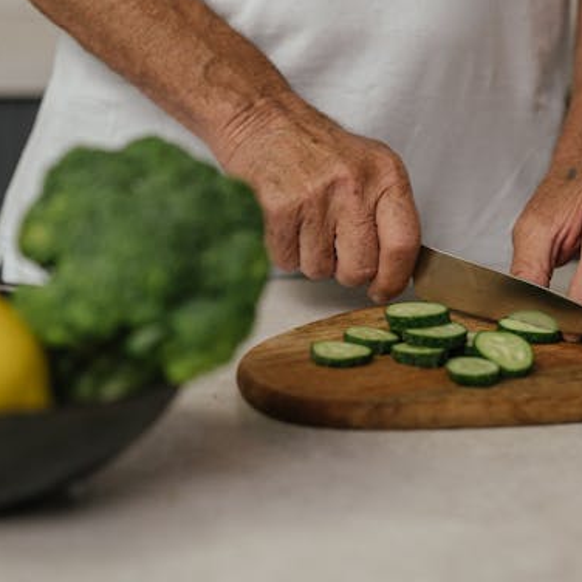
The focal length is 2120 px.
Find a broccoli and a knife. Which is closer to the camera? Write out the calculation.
Broccoli: pixel (140, 268), depth: about 110.6 cm
Knife: pixel (497, 293), depth: about 150.3 cm
Depths: 110.6 < 150.3
Closer: broccoli
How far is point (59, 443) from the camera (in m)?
1.103
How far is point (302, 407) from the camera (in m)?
1.306
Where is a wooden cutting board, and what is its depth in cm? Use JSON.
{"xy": [446, 400], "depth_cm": 131.2}
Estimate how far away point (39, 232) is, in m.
1.128
